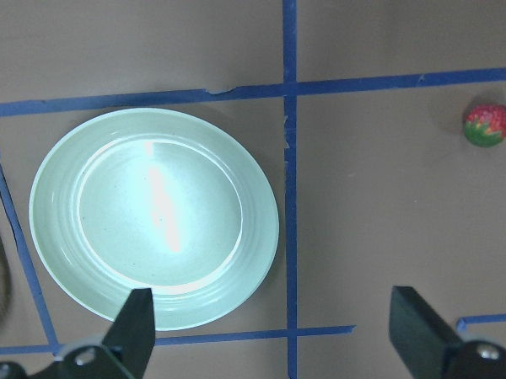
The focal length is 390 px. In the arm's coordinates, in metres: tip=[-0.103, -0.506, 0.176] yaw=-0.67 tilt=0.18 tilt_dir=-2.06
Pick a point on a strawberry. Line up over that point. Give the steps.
Strawberry: pixel (484, 128)
Going straight down, the gripper lands at: (254, 175)
Gap right in the picture ≈ 0.169 m
Gap up in the picture ≈ 0.033 m
Picture right, in the arm's axes = (cos(yaw), sin(yaw)) = (cos(-0.67), sin(-0.67)) = (0.784, -0.621)
Picture up, in the arm's axes = (-sin(yaw), cos(yaw)) = (0.621, 0.784)
Move = gap right * picture right + gap up * picture up = 0.169 * (0.784, -0.621) + 0.033 * (0.621, 0.784) = (0.153, -0.079) m
New position = tip + move = (-0.103, -0.506) + (0.153, -0.079) = (0.050, -0.585) m
Distance to move = sqrt(0.153^2 + (-0.079)^2) = 0.172 m
Lined up already (within 0.02 m)? 0.172 >= 0.02, so no
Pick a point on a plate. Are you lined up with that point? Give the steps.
Plate: pixel (148, 198)
Going straight down, the gripper lands at: (254, 175)
Gap right in the picture ≈ -0.087 m
Gap up in the picture ≈ -0.023 m
Picture right, in the arm's axes = (cos(yaw), sin(yaw)) = (cos(-0.67), sin(-0.67)) = (0.784, -0.621)
Picture up, in the arm's axes = (-sin(yaw), cos(yaw)) = (0.621, 0.784)
Move = gap right * picture right + gap up * picture up = -0.087 * (0.784, -0.621) + (-0.023) * (0.621, 0.784) = (-0.082, 0.036) m
New position = tip + move = (-0.103, -0.506) + (-0.082, 0.036) = (-0.185, -0.470) m
Distance to move = sqrt((-0.082)^2 + 0.036^2) = 0.090 m
Lined up (within 0.02 m)? 0.090 >= 0.02, so no
